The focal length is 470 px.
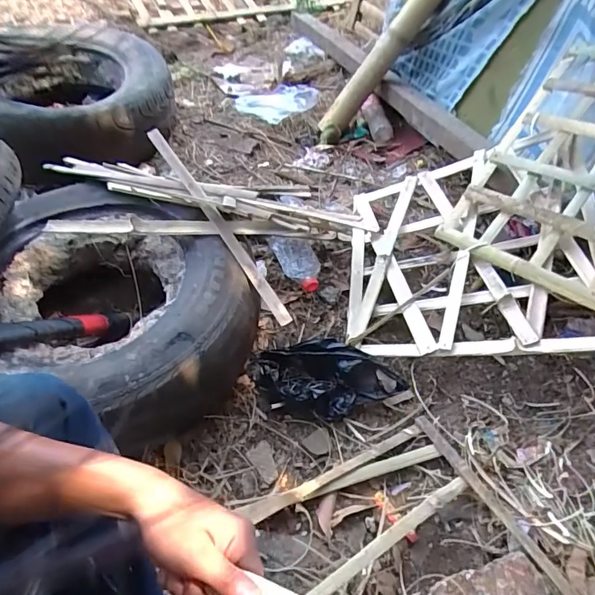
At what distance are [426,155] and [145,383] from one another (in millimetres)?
1183

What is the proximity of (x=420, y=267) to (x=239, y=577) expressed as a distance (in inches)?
35.63

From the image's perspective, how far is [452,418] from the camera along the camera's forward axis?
34.77 inches

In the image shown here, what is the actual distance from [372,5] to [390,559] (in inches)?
100.62

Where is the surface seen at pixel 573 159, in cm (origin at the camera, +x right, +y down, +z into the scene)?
(61.4, -30.7, 104.5)

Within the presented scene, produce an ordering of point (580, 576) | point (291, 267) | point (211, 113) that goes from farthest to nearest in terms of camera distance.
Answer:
point (211, 113)
point (291, 267)
point (580, 576)

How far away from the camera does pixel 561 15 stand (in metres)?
1.18

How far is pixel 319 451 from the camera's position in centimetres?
83.2

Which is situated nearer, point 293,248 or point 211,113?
point 293,248

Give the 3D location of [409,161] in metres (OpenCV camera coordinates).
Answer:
(0.359, -0.435, 1.501)

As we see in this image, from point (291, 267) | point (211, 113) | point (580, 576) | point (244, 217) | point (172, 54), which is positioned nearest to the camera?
point (580, 576)

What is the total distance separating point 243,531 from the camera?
360 millimetres

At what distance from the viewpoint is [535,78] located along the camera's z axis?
1.26 metres

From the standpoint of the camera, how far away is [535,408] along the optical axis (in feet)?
2.94

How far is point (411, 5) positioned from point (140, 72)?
922 mm

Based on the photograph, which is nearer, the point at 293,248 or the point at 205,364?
the point at 205,364

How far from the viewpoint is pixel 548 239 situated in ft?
3.00

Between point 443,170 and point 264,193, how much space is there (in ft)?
1.57

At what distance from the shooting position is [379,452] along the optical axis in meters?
0.83

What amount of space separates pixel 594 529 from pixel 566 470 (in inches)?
4.15

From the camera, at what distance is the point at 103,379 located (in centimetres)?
68.7

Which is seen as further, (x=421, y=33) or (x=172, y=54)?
(x=172, y=54)

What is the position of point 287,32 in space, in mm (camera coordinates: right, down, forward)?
(-49, -1347, 2384)
